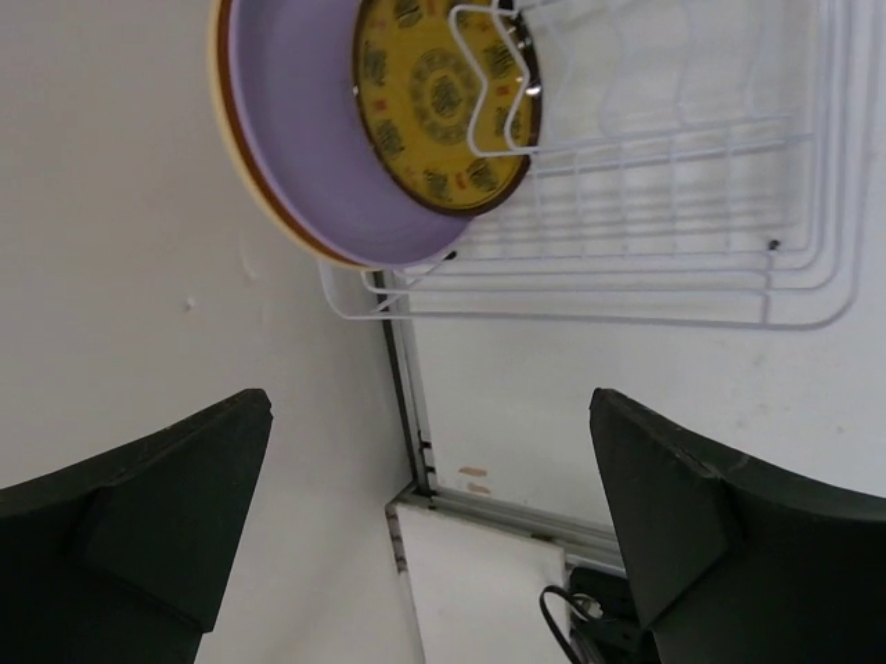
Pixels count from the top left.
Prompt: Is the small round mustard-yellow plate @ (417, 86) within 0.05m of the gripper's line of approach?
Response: yep

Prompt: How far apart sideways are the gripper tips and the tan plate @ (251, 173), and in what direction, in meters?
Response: 0.091m left

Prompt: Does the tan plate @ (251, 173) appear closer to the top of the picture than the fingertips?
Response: yep

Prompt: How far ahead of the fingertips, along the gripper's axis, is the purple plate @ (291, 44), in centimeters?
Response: approx. 21.8cm

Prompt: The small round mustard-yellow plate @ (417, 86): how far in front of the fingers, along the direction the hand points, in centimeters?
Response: approx. 23.5cm

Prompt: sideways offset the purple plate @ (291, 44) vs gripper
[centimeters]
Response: 7.6cm left

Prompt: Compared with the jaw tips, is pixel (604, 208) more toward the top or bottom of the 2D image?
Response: top

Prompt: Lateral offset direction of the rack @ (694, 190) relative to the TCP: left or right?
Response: right

